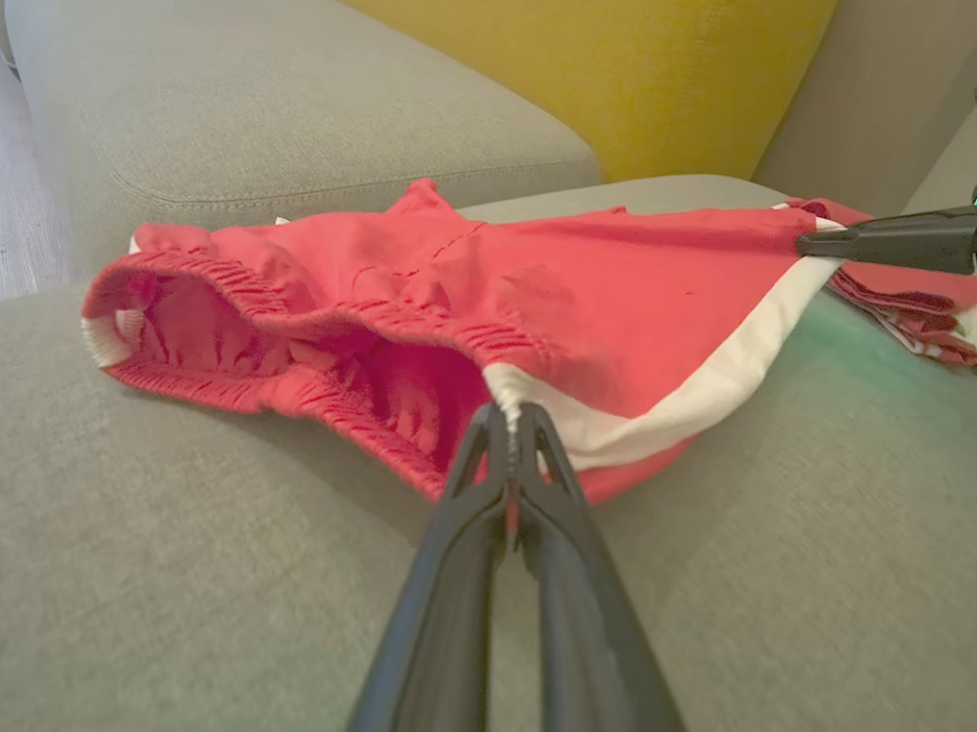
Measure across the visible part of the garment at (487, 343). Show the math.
True size ≈ 26.9 cm
Opposite edges: (82, 313), (770, 364)
Size in the image = √((770 − 82)² + (364 − 313)²) = 690 px
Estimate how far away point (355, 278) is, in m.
0.184
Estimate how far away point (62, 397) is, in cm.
17.9
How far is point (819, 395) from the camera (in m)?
0.260
